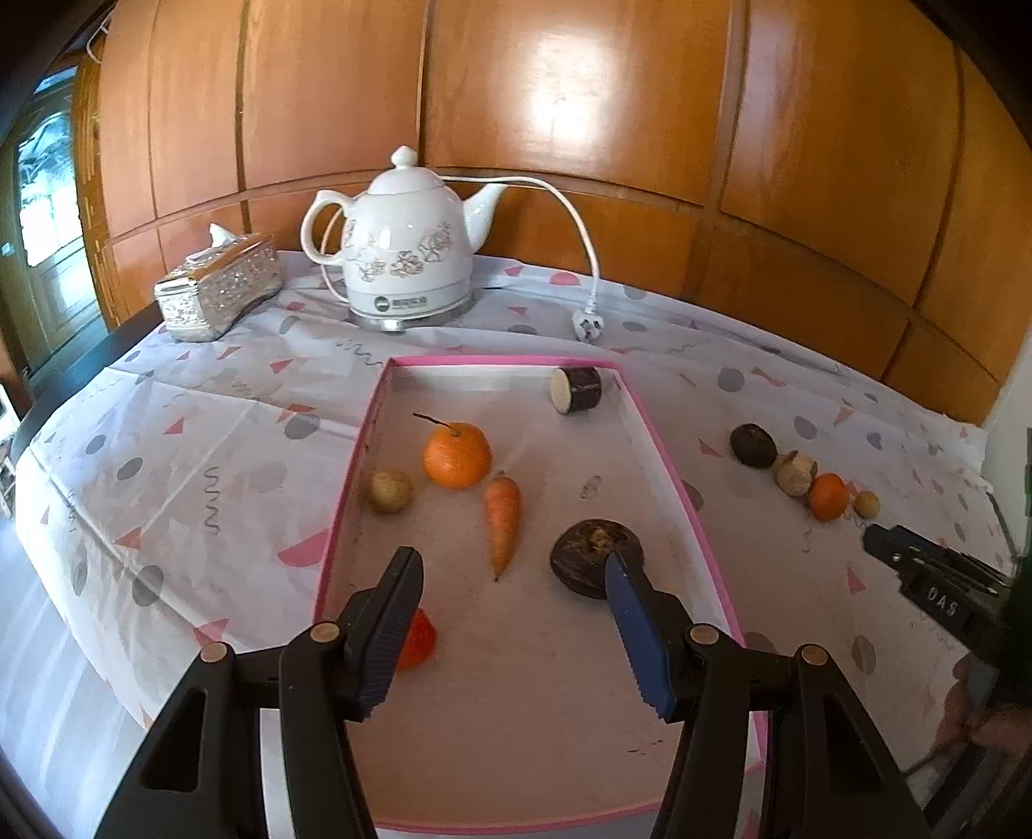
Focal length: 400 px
1. When you look at this picture and think about how far things are from the camera, which would you say is nearer, the dark cut cylinder at (576, 388) or the carrot at (505, 526)?
carrot
2. When you look at this picture and think about how far things are from the camera, which would you say is nearer, the small tan round fruit at (390, 490) or the patterned tablecloth at (193, 452)?
small tan round fruit
3. When you look at this picture and think about how far things are from the camera, which would you say is nearer, the dark round fruit at (584, 561) or the white floral kettle at (406, 245)?
dark round fruit
4. When you look at this picture and think about how far things are from the camera, which would you say is nearer, the silver tissue box at (218, 290) or the pink-rimmed tray at (664, 468)?
pink-rimmed tray
5. Could you tell me whether the dark cut cylinder at (576, 388) would fit into a gap 5cm wide?
Yes
